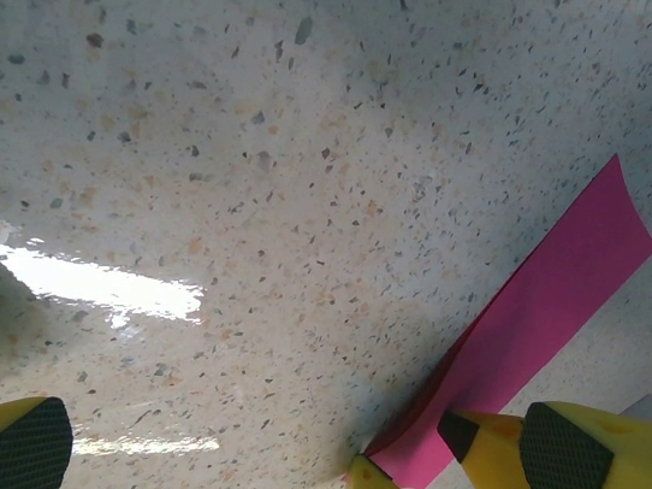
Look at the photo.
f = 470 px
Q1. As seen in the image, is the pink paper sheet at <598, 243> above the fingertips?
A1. yes

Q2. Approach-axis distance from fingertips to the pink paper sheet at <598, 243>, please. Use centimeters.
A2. approximately 14.5 cm

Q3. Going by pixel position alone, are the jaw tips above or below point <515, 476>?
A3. above

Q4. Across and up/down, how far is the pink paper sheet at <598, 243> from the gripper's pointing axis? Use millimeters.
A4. 153 mm to the right, then 31 mm down

